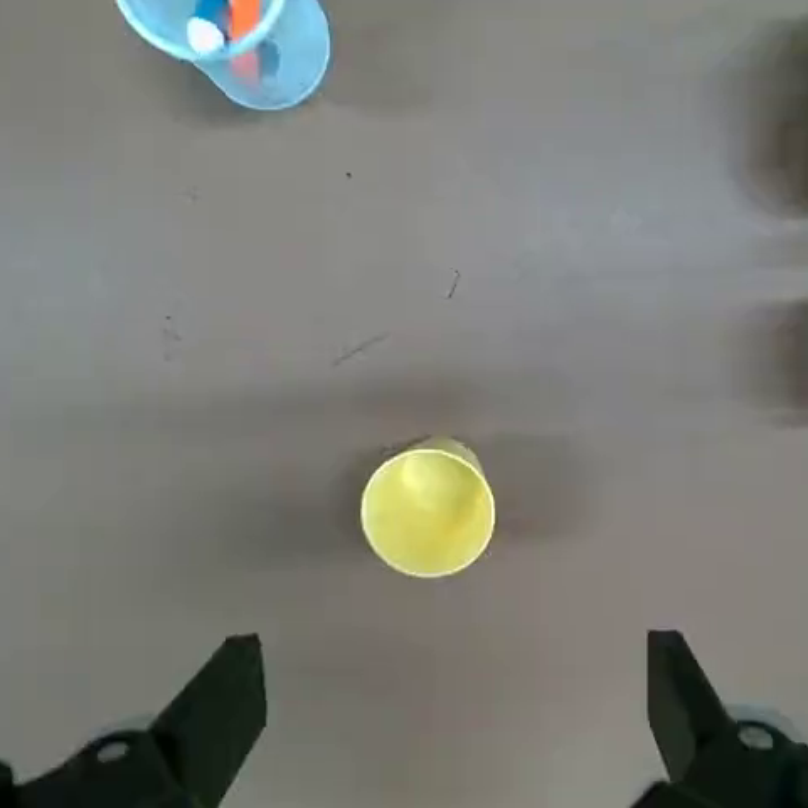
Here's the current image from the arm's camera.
The distance from the fingertips to the blue cup @ <290, 37> is 337 millimetres.
The distance from the fingertips to the yellow IKEA cup @ <430, 500> is 262 millimetres.
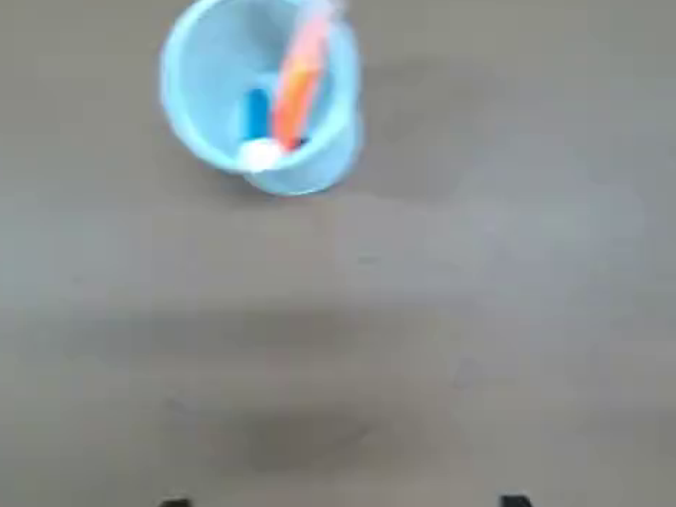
The distance from the fingertips to the blue cup is 243 millimetres.
